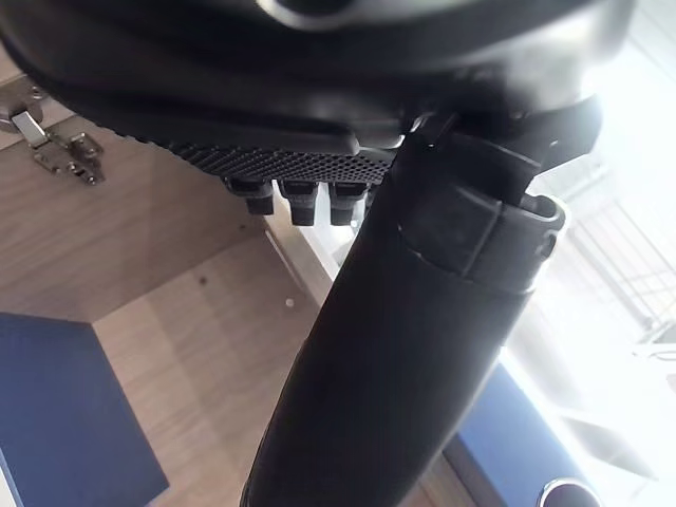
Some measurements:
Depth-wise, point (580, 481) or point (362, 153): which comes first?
point (362, 153)
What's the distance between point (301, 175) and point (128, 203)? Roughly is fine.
around 34 cm
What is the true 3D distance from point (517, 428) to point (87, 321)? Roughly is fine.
around 60 cm
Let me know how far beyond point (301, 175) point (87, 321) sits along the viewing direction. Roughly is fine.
around 41 cm
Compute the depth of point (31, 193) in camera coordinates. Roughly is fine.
around 27 cm
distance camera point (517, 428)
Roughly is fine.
around 16 cm
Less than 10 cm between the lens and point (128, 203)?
no
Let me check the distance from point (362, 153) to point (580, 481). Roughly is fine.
around 17 cm
